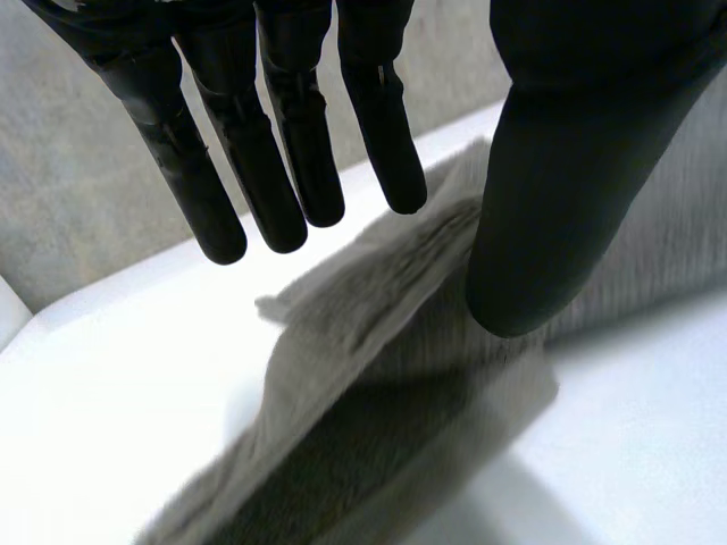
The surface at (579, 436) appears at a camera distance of 0.211 meters.
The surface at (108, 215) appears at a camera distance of 0.600 meters.
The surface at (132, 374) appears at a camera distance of 0.366 meters.
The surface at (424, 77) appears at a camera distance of 0.675 meters.
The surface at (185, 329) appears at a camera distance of 0.401 meters.
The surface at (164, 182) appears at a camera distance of 0.608 meters.
